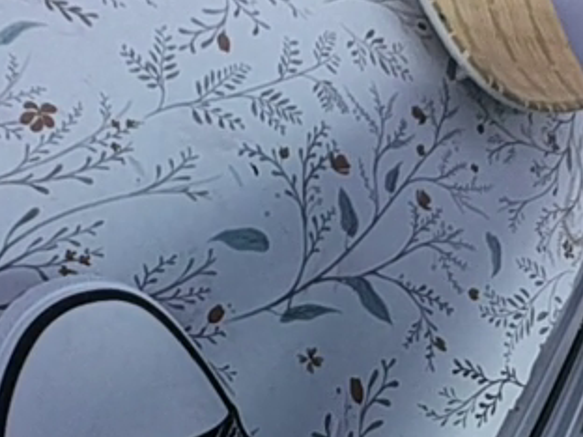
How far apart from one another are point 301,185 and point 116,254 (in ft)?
0.32

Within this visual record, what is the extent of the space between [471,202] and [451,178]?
0.75 inches

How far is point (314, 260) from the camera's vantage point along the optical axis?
27.4 centimetres

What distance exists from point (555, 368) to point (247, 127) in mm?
232

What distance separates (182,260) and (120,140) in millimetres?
52

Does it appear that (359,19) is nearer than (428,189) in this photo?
No

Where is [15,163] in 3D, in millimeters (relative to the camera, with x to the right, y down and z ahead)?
(-97, -21, 211)

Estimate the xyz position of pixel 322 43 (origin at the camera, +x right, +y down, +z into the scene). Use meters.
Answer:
(0.016, -0.094, 0.334)

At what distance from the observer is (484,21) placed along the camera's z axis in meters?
0.45

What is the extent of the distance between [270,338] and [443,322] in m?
0.10

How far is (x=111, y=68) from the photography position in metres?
0.25

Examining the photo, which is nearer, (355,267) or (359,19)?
(355,267)

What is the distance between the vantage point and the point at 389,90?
0.35 meters

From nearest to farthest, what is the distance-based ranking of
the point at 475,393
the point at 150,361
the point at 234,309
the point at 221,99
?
the point at 150,361
the point at 234,309
the point at 221,99
the point at 475,393

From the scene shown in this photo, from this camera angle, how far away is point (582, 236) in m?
0.43

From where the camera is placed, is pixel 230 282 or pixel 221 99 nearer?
pixel 230 282

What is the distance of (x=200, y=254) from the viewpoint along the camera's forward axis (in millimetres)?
242

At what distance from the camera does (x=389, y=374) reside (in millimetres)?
274

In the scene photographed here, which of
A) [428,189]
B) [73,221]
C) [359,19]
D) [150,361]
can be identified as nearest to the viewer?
[150,361]

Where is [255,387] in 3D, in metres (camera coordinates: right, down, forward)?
(-0.014, 0.063, 0.233)

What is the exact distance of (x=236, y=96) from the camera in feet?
0.93

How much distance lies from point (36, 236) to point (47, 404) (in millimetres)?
73

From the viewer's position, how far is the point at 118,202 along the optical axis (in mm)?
230
